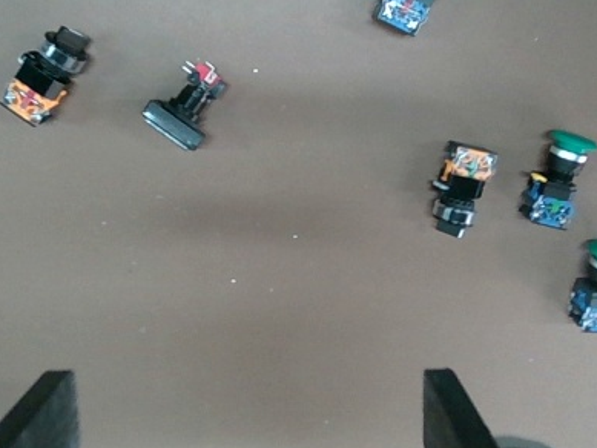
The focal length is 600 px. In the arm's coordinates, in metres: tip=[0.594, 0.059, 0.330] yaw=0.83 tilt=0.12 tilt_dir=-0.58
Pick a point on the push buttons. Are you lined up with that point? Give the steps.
Push buttons: pixel (557, 178)
Spot straight below the gripper: (263, 152)
Error right in the image ~ 0.243 m
Error up in the image ~ -0.024 m
Image right, in the arm's axes = (cos(yaw), sin(yaw)) = (cos(0.83), sin(0.83)) = (0.675, 0.738)
Image up, in the arm's axes = (-sin(yaw), cos(yaw)) = (-0.738, 0.675)
Move = error right * image right + error up * image up = 0.243 * (0.675, 0.738) + (-0.024) * (-0.738, 0.675) = (0.182, 0.163) m
Goal = tip + move = (0.594, 0.059) + (0.182, 0.163) = (0.776, 0.222) m
Length of the move = sqrt(0.182**2 + 0.163**2) = 0.244 m
Lined up (within 0.02 m)? 0.244 >= 0.02, so no
